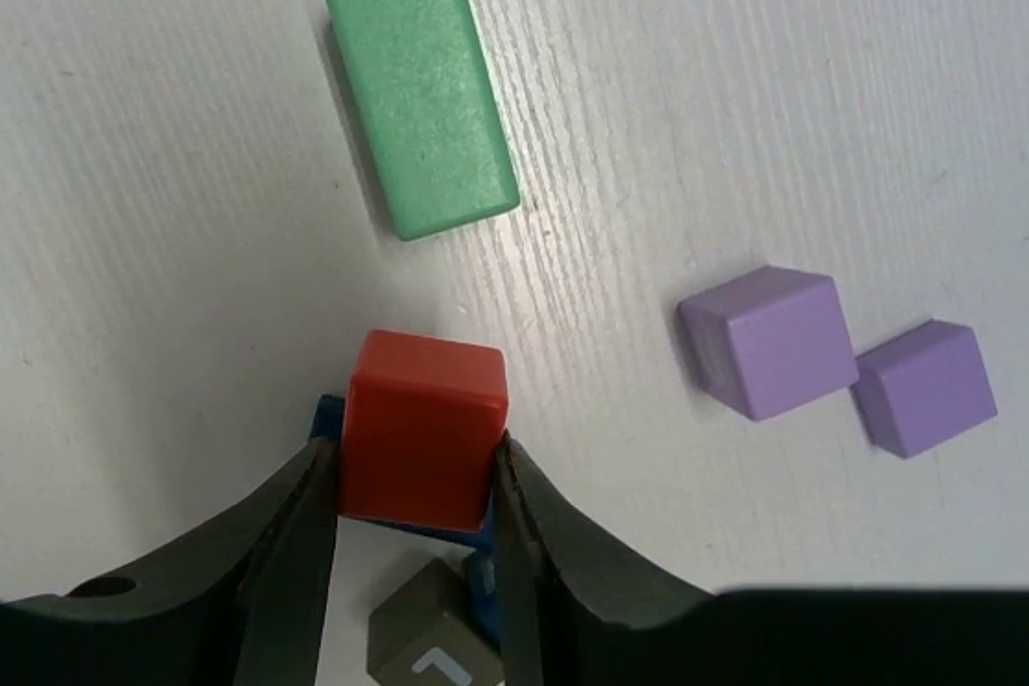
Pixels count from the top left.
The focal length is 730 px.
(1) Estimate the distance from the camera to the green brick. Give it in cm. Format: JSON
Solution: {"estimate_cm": 15.6}
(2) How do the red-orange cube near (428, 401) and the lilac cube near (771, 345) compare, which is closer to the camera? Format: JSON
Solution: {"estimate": "red-orange cube"}
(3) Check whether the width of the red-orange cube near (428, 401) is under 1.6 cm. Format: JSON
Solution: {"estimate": false}
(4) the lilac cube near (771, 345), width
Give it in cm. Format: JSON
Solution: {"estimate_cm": 3.7}
